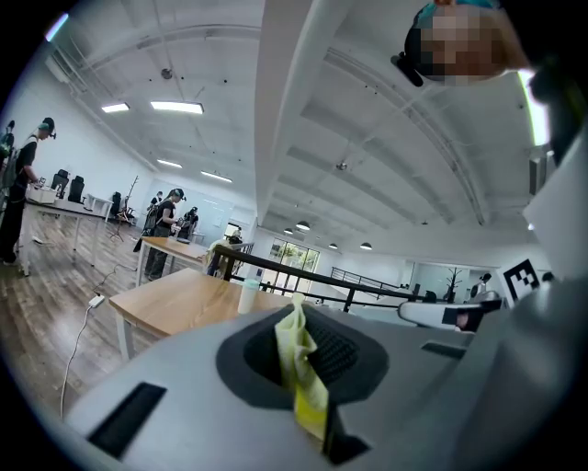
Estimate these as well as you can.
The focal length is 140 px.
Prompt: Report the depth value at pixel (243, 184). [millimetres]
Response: 5001

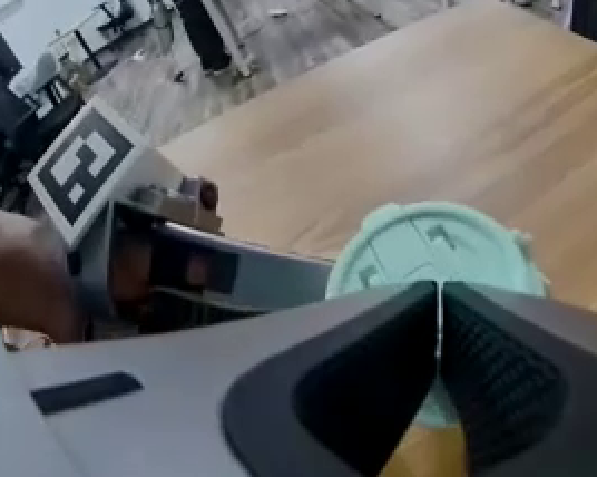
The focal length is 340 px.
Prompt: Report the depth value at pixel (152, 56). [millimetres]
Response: 3780

